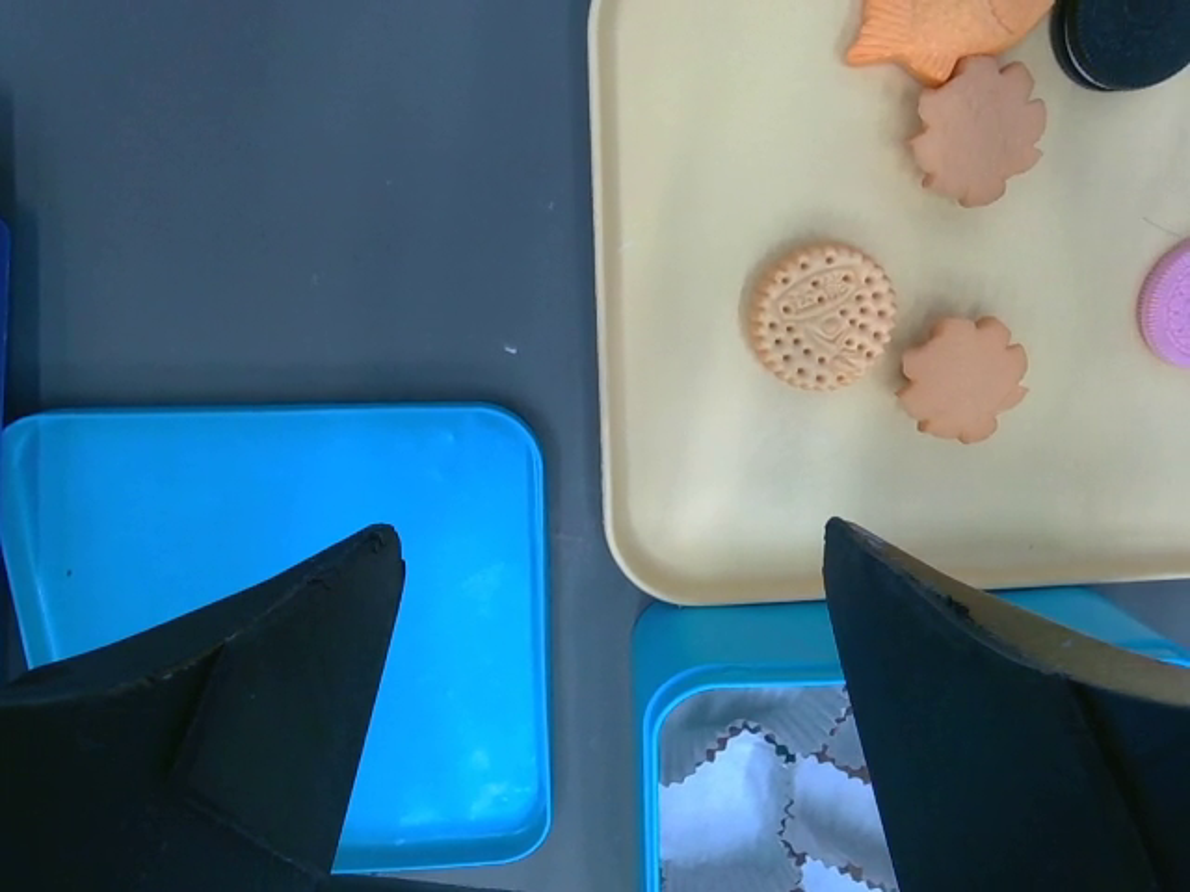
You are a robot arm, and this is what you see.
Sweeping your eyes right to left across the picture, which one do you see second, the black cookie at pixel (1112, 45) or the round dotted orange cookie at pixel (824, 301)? the round dotted orange cookie
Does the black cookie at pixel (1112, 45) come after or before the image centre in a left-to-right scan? after
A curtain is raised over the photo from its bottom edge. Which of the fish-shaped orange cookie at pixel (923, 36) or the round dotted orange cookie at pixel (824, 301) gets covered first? the round dotted orange cookie
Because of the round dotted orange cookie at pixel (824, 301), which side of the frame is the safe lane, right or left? left
